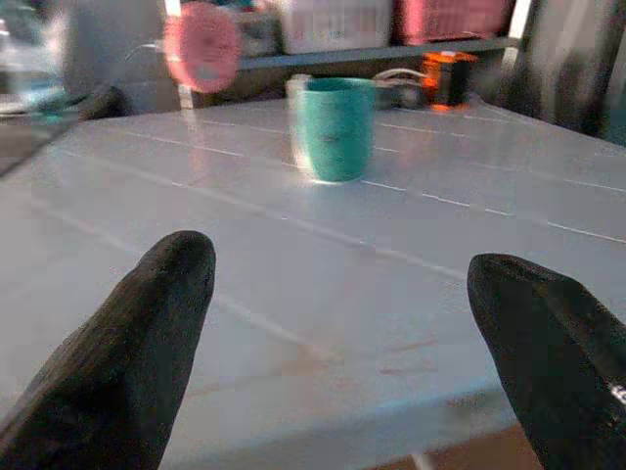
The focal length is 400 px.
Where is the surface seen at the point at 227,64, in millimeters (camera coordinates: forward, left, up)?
(760, 169, 323)

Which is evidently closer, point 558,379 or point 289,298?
point 558,379

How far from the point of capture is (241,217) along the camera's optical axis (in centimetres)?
35.8

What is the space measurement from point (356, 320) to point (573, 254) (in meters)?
0.172

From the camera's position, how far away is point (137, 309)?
0.221 feet

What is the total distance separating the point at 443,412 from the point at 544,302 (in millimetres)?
143

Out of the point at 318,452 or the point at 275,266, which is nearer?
the point at 318,452

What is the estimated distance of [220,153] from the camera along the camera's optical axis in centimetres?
53.1

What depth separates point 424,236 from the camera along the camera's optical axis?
1.026 ft

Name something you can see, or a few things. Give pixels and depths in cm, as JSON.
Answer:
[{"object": "cup", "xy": [333, 127], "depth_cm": 37.6}]

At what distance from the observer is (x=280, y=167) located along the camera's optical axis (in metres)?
0.466

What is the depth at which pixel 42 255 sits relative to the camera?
12.40 inches

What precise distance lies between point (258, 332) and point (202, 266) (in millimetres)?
143

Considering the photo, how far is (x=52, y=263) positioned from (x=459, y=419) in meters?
0.302

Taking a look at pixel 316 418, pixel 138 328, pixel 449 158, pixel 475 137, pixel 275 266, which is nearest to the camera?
pixel 138 328

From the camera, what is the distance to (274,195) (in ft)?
1.299

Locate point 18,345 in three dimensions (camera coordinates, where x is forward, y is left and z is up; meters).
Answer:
(0.226, 0.170, -0.064)

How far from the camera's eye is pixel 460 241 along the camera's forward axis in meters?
0.304
